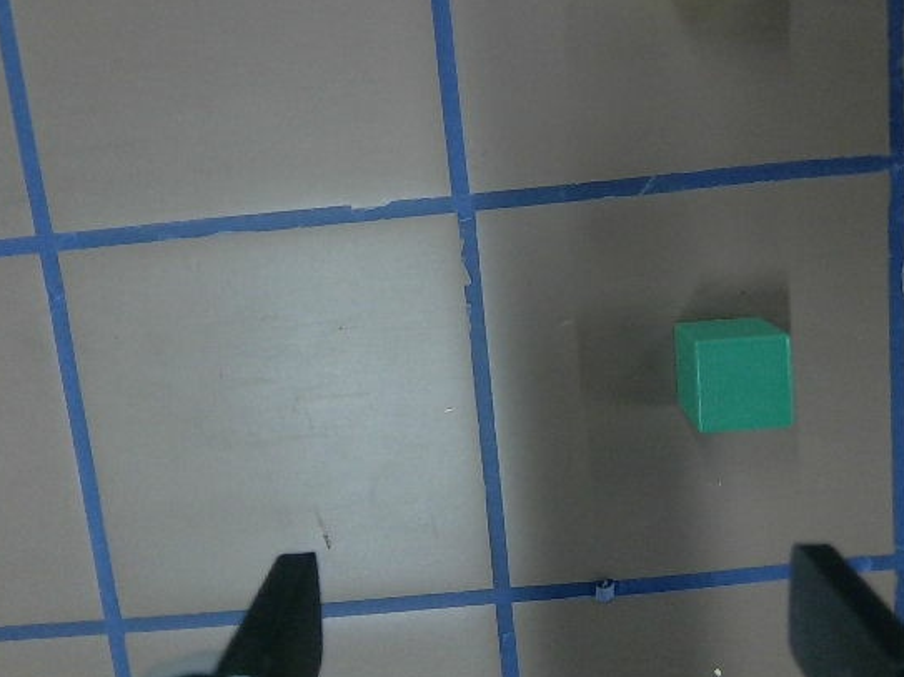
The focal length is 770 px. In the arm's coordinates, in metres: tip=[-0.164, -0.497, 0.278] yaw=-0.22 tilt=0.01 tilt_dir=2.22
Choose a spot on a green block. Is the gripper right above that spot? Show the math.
Green block: pixel (735, 361)
Where the gripper would land: (518, 336)
Error right in the image ≈ 0.109 m
Error up in the image ≈ -0.007 m
Image right, in the arm's axes = (cos(yaw), sin(yaw)) = (cos(-0.22), sin(-0.22)) = (0.976, -0.218)
Image up, in the arm's axes = (-sin(yaw), cos(yaw)) = (0.218, 0.976)
Move = error right · image right + error up · image up = 0.109 · (0.976, -0.218) + (-0.007) · (0.218, 0.976) = (0.105, -0.031) m
Goal = tip + move = (-0.164, -0.497) + (0.105, -0.031) = (-0.059, -0.528) m
Distance to move = √(0.105² + (-0.031)²) = 0.109 m
Lined up (within 0.02 m)? 0.109 ≥ 0.02, so no
